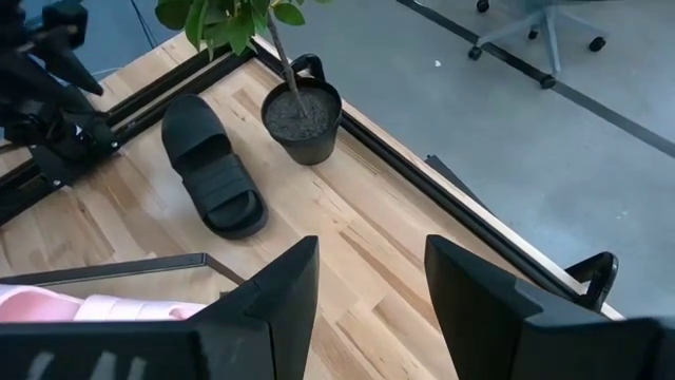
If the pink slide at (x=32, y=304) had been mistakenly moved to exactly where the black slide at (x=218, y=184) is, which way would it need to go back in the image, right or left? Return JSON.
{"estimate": "left"}
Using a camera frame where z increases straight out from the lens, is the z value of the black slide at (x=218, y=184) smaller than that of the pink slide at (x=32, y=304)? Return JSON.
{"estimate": "no"}
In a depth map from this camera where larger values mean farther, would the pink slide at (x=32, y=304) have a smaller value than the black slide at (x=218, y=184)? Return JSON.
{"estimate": "yes"}
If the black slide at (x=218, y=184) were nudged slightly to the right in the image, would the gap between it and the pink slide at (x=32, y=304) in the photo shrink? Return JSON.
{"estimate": "no"}
